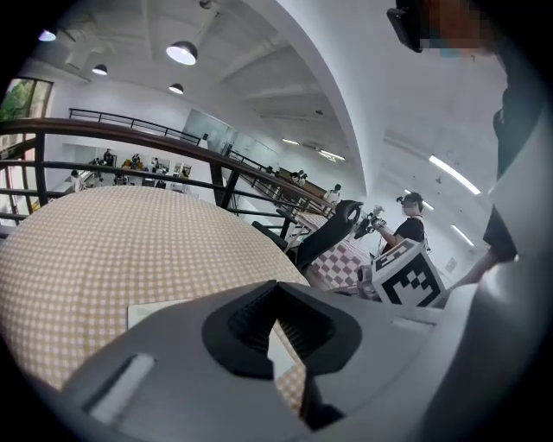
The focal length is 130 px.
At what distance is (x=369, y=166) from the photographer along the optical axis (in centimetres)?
312.1

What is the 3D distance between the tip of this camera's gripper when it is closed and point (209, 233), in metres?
0.427

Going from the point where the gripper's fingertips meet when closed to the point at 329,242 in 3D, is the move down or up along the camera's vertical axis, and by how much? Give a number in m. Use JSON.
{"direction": "down", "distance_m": 0.105}

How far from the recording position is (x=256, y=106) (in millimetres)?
5273

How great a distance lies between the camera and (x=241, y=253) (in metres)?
0.449

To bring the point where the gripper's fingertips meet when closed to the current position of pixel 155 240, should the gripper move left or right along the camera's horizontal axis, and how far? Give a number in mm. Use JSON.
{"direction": "left", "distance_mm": 355}

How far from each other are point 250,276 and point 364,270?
31.9 centimetres

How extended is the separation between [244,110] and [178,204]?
24.991 feet

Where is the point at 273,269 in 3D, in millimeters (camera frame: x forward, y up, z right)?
(454, -191, -6)

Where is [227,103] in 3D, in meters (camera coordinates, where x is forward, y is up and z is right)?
(4.846, 5.563, -2.297)

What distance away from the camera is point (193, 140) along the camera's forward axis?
5402 mm

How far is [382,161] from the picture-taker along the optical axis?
13.023 feet

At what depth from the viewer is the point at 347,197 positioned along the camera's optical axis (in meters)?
5.862

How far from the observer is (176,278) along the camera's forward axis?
0.249 metres

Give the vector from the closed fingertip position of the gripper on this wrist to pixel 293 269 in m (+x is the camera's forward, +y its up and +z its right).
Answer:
(0.399, -0.162, 0.067)

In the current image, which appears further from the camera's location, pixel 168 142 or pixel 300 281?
pixel 168 142

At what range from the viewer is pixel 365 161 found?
263.3cm

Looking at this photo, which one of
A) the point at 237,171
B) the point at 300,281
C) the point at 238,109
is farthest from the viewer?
the point at 238,109

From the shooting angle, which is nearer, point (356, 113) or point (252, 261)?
point (252, 261)

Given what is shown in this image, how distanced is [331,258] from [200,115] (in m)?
7.779

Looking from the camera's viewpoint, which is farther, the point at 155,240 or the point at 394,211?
the point at 394,211

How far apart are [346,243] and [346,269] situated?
334 mm

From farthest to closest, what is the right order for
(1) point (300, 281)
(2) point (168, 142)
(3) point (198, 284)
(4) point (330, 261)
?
(4) point (330, 261) > (2) point (168, 142) > (1) point (300, 281) > (3) point (198, 284)

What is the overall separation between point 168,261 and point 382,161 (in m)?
6.184

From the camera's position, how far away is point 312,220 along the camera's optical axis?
4.990 feet

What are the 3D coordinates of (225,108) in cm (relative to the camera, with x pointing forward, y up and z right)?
(500.7, 537.8, -241.1)

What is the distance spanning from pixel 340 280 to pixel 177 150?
1.680 m
